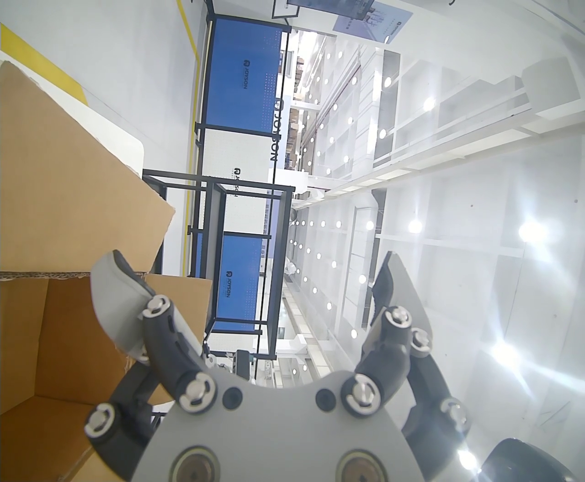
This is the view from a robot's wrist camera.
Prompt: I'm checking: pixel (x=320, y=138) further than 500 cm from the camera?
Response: Yep

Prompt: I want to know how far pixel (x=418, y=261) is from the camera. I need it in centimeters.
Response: 415.8 cm

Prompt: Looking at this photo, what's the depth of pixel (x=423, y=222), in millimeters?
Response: 4102 mm

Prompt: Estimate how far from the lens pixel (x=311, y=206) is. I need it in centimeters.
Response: 677.8 cm

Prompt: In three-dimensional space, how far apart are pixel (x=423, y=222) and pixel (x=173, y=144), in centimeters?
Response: 433.0 cm

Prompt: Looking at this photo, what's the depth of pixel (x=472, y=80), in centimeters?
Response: 302.0 cm

